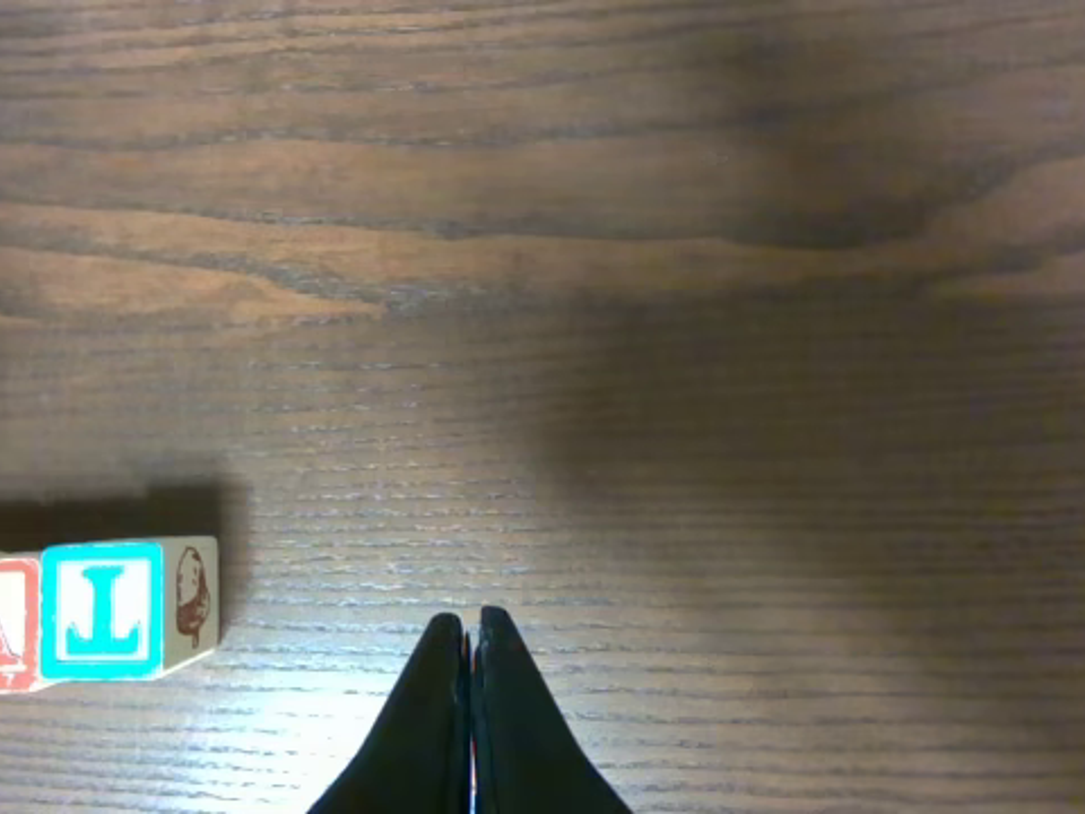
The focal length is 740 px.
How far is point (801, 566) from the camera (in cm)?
17.8
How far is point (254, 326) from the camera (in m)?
0.201
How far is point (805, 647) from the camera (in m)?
0.175
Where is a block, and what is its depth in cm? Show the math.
Location: (129, 607)
Endpoints: (44, 609), (218, 609)
Span in pixels = 218 - 44 = 174 px
Real span ≈ 3.9 cm
Distance from the camera = focal length * real span / span in pixels = 740 * 3.9 / 174 = 16.6 cm
